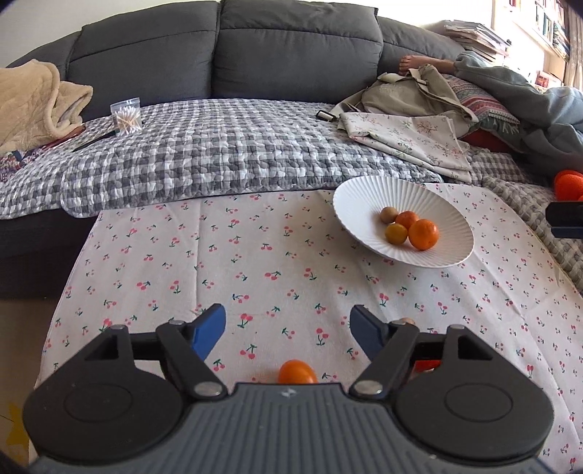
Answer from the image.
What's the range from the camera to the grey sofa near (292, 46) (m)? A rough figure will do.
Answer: It's roughly 0.72 m from the lens.
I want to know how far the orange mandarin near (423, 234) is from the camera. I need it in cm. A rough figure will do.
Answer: Roughly 32 cm.
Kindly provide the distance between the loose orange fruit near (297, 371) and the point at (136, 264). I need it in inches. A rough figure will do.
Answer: Close to 9 in.
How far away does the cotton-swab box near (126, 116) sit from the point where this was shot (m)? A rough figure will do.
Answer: 0.47 m, roughly.
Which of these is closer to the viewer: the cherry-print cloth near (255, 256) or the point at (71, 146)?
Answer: The cherry-print cloth near (255, 256) is nearer.
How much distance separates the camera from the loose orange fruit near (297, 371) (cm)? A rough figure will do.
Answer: I'd say 20 cm.
